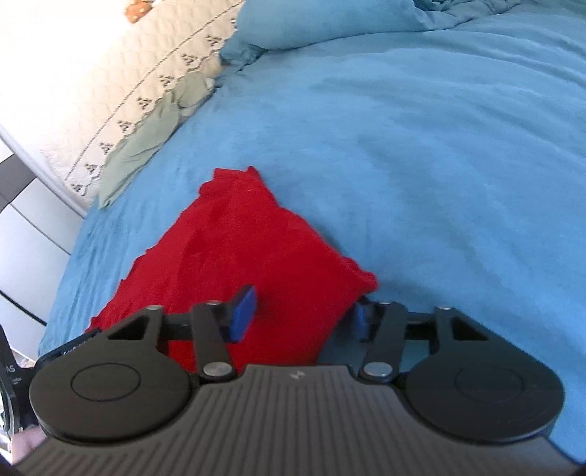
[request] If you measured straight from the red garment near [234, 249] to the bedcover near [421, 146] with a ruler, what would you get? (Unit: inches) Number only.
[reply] 5.6
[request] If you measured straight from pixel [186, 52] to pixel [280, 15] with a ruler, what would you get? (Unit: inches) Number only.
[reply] 32.9
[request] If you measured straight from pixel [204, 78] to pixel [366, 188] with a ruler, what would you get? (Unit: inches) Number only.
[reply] 39.0
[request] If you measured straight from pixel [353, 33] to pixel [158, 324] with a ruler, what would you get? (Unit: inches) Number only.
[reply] 20.1
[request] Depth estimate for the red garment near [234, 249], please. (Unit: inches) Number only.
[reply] 7.0
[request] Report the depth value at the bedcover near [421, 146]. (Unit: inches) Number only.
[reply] 6.3
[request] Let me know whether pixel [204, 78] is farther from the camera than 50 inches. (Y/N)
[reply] N
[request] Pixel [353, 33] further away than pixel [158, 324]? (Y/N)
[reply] Y
